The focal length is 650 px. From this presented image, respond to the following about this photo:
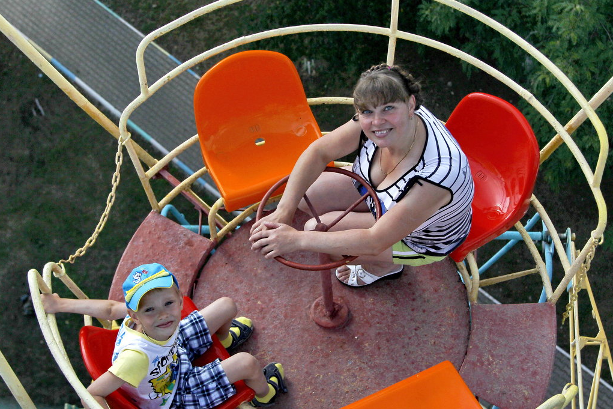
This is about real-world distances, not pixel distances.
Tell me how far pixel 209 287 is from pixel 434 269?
1334 mm

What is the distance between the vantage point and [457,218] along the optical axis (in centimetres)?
316

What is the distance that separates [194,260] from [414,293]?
1.32 meters

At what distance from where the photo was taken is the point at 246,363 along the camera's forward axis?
315 centimetres

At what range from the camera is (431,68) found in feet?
23.6

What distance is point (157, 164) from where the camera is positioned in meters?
4.02

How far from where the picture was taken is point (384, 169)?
10.2 ft

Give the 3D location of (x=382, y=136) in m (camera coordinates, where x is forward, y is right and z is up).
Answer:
(2.83, 0.33, 0.30)

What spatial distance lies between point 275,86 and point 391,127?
4.76ft

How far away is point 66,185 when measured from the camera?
6644 mm

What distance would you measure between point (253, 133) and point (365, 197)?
124 centimetres

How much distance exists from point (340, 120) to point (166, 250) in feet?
11.3

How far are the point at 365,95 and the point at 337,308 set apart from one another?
1.34 m

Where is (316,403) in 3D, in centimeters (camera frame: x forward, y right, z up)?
(342, 5, -105)

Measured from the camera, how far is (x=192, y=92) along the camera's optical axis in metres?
7.19

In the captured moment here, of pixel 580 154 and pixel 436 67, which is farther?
pixel 436 67

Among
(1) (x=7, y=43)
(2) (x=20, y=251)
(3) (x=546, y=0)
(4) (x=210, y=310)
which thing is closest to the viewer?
(4) (x=210, y=310)

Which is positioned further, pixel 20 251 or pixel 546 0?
pixel 20 251

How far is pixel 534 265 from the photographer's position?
6304mm

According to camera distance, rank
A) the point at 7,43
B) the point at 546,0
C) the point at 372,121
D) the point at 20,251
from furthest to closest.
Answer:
the point at 7,43, the point at 20,251, the point at 546,0, the point at 372,121

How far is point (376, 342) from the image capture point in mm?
3579

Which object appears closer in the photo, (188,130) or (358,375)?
(358,375)

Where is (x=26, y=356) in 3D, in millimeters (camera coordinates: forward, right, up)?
(5845, -2514, -1365)
